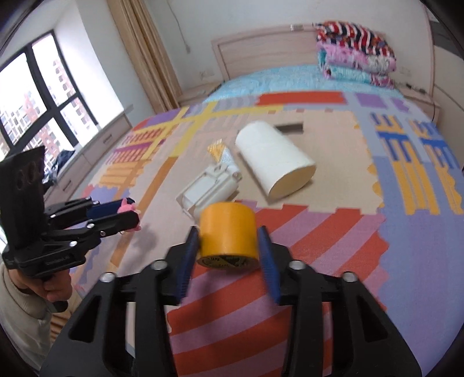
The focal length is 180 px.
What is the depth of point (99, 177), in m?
0.368
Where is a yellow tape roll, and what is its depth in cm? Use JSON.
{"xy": [228, 235], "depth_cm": 11.4}
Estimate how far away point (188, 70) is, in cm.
178.9
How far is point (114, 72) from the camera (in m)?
1.116
